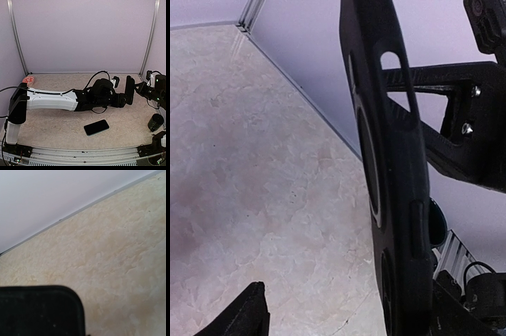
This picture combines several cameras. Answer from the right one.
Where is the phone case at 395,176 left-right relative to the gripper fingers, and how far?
Best guess: 0.013 meters right.
